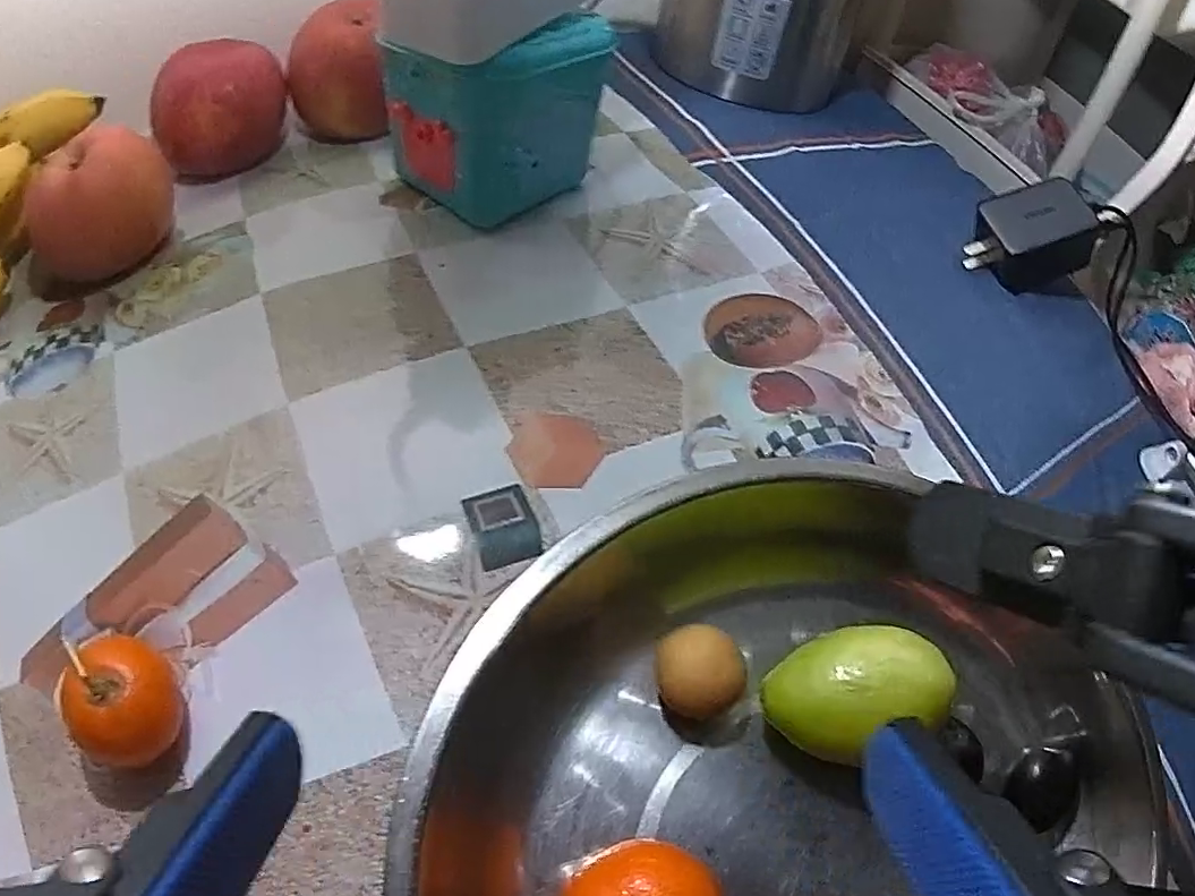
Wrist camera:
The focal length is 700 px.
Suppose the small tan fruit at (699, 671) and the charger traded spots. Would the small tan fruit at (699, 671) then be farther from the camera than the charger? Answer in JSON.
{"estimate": "yes"}
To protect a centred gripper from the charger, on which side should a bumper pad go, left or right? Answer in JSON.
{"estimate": "right"}
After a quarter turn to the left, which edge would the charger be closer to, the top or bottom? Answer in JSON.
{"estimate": "top"}
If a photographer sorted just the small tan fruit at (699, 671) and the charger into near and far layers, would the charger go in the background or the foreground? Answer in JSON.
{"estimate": "the background"}
